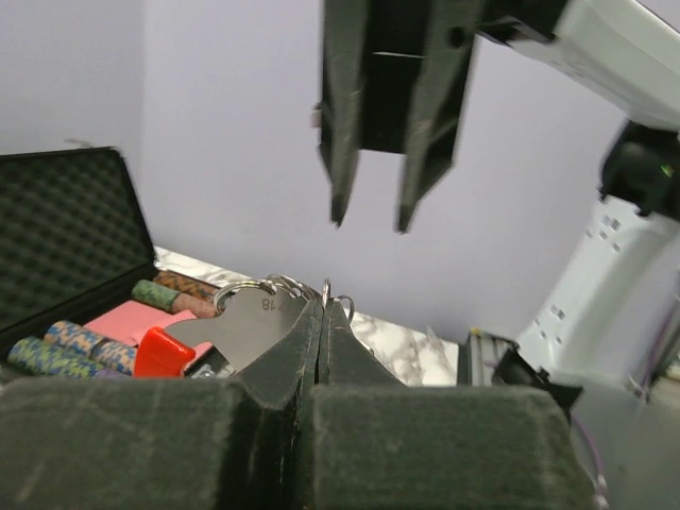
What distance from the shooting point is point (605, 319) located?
0.417 meters

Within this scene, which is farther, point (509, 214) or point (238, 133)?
point (238, 133)

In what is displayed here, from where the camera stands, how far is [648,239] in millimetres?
380

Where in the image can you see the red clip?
(159, 351)

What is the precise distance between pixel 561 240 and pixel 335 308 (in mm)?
680

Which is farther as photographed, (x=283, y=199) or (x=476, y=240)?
(x=283, y=199)

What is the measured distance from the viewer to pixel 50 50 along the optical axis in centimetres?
61.9

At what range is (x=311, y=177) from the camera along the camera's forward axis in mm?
779

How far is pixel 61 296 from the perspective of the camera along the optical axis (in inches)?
22.09

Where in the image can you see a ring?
(325, 295)

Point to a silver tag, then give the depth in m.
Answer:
(250, 320), 0.155 m

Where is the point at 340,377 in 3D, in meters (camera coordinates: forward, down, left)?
(0.082, 0.023, 0.000)

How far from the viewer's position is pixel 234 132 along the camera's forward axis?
2.594 ft

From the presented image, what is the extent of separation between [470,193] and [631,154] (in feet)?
1.113

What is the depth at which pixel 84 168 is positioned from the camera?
60.6 cm

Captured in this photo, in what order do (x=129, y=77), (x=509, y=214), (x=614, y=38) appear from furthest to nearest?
(x=129, y=77)
(x=509, y=214)
(x=614, y=38)

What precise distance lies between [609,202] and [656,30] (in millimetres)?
161

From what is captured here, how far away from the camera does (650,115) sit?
0.341m

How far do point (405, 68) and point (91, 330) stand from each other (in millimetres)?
504

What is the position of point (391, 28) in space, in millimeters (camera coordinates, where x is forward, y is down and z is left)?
(190, -106, -22)
